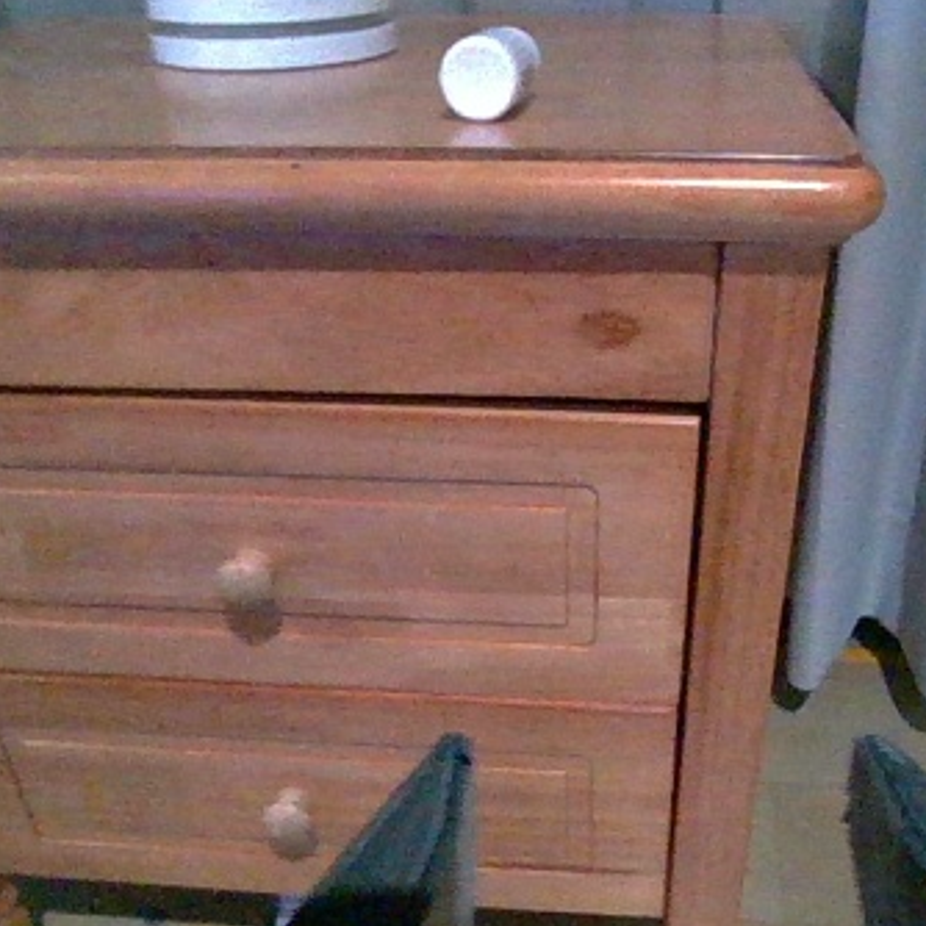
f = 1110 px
Question: How far am I from the medicine bottle, measured at the fingertips? (Unit: centimeters)
Answer: About 37.3 centimeters

